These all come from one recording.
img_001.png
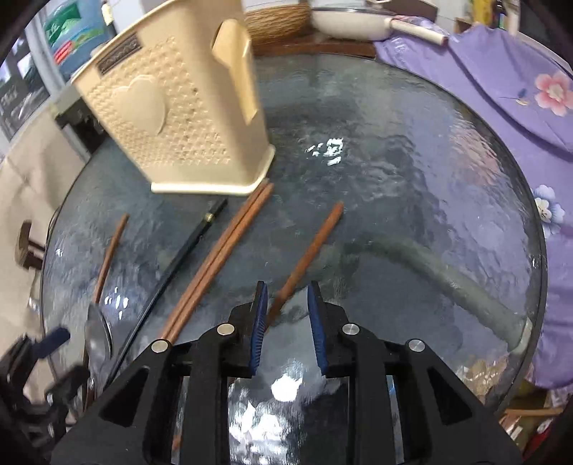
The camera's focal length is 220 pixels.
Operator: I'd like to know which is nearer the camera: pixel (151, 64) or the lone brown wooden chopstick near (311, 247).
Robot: Pixel (151, 64)
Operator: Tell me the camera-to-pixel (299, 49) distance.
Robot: 505 mm
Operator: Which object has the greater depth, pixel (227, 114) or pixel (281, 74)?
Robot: Pixel (281, 74)
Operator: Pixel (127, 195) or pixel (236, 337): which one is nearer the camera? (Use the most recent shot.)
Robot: Pixel (236, 337)
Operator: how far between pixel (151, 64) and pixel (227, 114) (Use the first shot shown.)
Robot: 61 mm
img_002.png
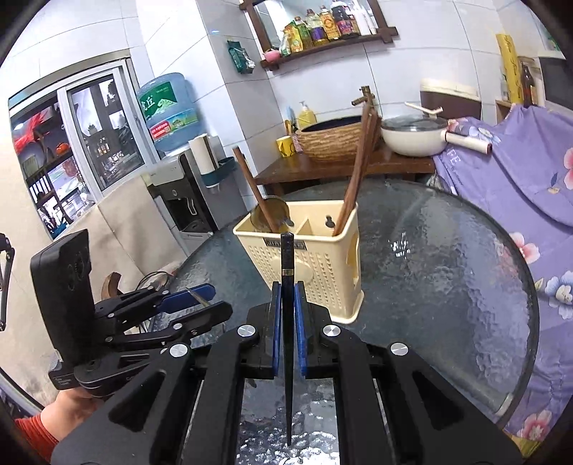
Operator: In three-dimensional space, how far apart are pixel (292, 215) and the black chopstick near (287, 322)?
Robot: 197 mm
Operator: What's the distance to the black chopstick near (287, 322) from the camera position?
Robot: 117 mm
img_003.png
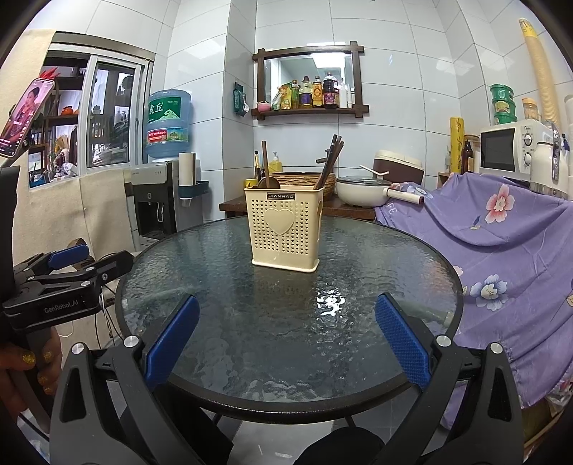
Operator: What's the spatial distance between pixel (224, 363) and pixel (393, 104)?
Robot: 1540 mm
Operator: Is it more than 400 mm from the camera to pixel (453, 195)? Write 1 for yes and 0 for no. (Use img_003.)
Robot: 1
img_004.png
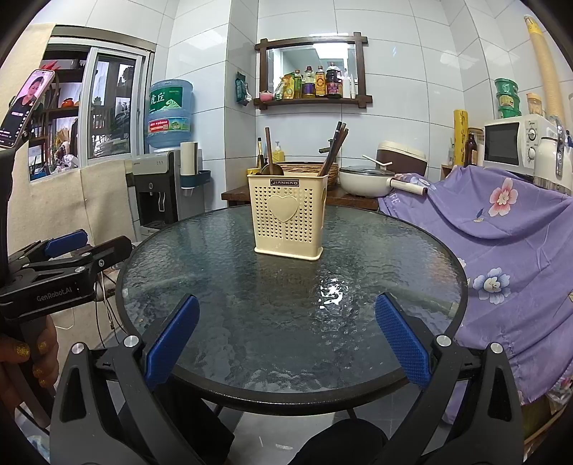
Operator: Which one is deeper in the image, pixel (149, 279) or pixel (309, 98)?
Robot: Pixel (309, 98)
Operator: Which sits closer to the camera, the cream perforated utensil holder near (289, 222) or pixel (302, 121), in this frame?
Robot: The cream perforated utensil holder near (289, 222)
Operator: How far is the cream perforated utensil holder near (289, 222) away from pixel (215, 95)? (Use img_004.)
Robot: 1053 mm
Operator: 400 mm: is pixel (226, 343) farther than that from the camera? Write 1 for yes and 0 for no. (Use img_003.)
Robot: 0
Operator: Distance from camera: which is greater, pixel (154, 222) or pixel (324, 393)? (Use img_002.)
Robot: Pixel (154, 222)
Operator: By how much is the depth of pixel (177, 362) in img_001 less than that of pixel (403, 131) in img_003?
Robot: 1109 mm
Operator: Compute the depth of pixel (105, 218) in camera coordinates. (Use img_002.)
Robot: 816 mm
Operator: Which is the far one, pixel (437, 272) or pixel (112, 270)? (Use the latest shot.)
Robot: Pixel (112, 270)
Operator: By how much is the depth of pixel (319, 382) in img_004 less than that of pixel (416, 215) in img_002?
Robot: 258 mm
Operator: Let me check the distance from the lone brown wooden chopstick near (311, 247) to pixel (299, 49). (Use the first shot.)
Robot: 671 mm
